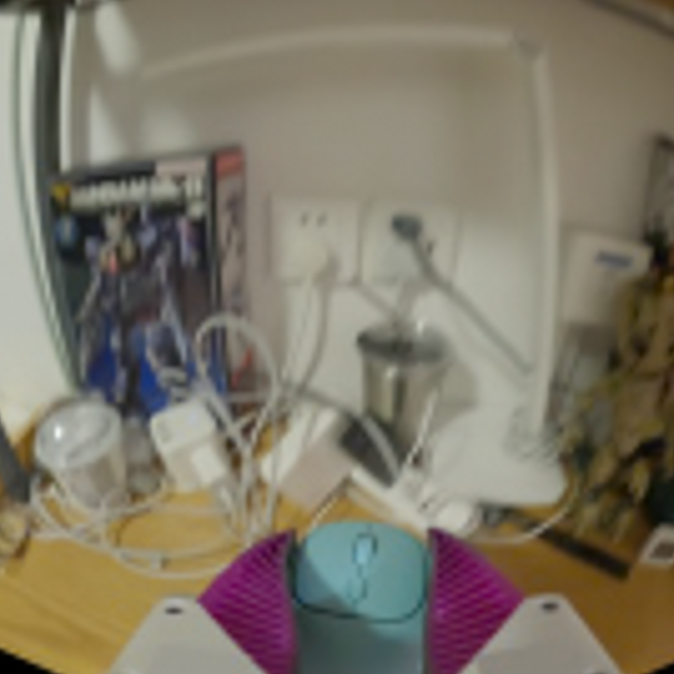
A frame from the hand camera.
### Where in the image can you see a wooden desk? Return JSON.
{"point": [42, 606]}

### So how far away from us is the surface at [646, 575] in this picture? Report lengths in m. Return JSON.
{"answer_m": 0.259}

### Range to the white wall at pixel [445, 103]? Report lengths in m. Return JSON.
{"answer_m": 0.323}

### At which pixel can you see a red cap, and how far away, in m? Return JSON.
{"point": null, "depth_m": null}

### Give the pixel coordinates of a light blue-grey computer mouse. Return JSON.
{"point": [364, 631]}

